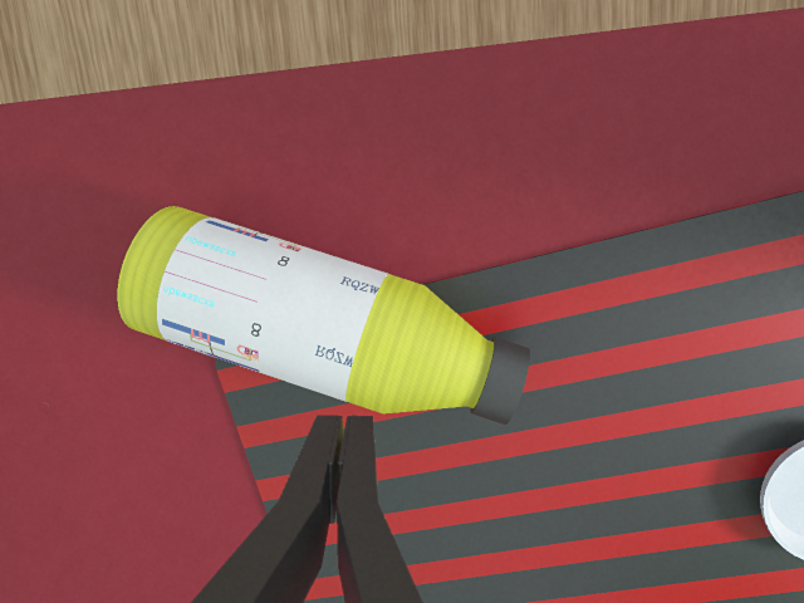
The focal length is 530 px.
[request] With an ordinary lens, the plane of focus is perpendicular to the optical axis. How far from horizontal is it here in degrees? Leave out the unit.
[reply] 15
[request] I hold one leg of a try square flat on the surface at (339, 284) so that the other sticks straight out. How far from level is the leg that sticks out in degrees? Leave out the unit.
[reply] 36
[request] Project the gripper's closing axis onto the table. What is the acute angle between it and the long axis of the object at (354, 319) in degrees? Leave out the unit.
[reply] 16
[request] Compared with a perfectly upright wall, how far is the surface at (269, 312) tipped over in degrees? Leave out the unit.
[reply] 76
